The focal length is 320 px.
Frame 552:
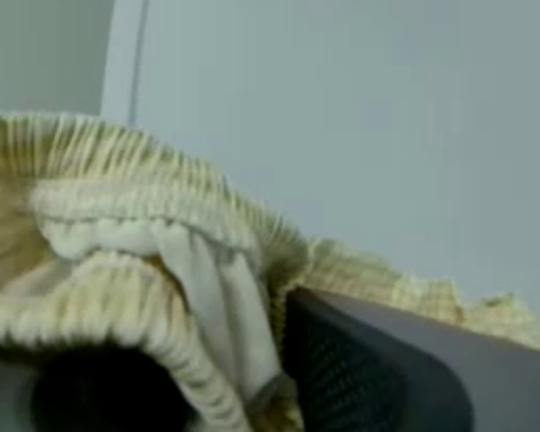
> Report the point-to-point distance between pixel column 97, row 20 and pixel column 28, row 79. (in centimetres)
36.7
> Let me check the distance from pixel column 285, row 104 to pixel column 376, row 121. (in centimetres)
30.5
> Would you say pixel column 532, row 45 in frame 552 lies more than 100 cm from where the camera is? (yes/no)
no
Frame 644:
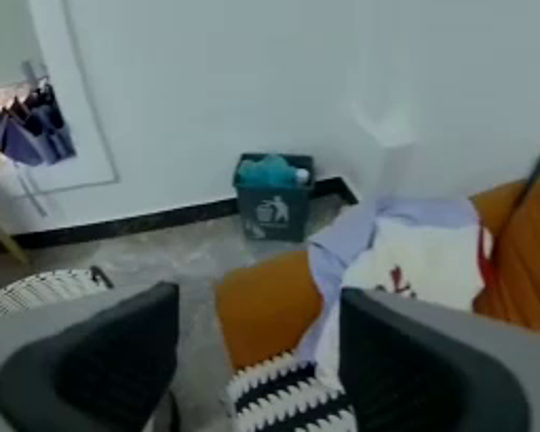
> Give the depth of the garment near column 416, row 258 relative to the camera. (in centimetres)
46.7
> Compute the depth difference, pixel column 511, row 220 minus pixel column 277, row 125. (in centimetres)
-58.3
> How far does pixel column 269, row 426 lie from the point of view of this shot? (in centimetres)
48.5
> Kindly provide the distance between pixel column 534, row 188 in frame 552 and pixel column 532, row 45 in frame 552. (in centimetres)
32.8
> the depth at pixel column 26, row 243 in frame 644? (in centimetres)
112.4
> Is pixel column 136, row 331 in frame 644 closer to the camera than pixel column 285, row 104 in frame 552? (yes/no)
yes
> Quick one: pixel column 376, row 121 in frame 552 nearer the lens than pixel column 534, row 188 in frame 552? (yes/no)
no
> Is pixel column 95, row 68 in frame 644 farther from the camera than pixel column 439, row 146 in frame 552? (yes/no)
no
